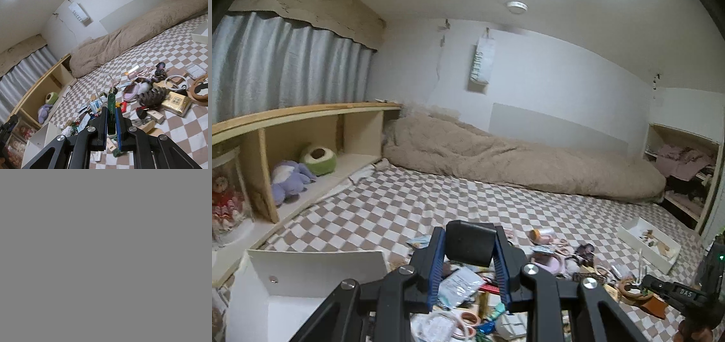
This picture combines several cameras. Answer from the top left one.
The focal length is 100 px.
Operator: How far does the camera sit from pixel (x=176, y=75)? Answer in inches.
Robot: 11.3 in
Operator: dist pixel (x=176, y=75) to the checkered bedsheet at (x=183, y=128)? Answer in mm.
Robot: 201 mm
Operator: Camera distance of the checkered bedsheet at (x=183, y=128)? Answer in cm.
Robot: 16.4 cm
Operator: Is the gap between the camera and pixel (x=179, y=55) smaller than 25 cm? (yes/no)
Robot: No
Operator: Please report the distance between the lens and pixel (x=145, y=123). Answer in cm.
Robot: 24.7 cm
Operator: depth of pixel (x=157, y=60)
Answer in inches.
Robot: 17.5 in
